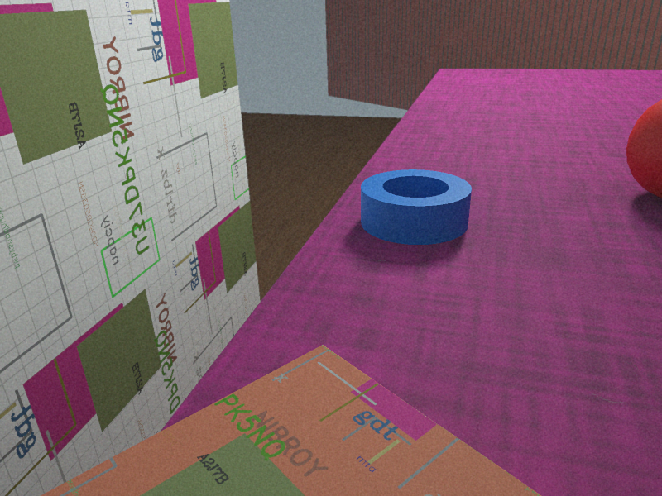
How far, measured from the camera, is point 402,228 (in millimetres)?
239

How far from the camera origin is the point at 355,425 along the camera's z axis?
101mm

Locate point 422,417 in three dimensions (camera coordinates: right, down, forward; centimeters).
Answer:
(1.8, 3.3, 10.2)

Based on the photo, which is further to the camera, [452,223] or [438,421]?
[452,223]

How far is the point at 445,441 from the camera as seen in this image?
9.7 centimetres

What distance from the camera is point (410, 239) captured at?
240 mm

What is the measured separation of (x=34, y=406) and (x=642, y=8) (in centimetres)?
377.7

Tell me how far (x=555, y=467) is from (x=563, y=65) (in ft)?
13.281

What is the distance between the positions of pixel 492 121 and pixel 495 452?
375mm

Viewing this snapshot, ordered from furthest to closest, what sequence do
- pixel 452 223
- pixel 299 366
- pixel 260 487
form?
pixel 452 223 → pixel 299 366 → pixel 260 487

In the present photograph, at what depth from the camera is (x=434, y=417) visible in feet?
0.470

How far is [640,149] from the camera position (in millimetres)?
267

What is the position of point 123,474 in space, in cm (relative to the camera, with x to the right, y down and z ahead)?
(-3.6, 4.0, 9.2)

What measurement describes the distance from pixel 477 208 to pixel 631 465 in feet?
0.550

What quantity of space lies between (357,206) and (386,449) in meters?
0.200

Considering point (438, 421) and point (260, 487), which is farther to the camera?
point (438, 421)

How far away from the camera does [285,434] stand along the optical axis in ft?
0.327

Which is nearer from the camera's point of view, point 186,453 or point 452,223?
point 186,453

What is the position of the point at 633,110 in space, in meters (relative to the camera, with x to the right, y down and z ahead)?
(0.277, -0.126, 0.482)

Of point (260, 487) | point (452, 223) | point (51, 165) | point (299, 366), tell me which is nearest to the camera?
point (260, 487)

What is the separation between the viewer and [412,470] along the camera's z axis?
0.091 m

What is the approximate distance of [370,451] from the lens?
0.312 ft

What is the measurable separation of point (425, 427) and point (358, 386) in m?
0.017
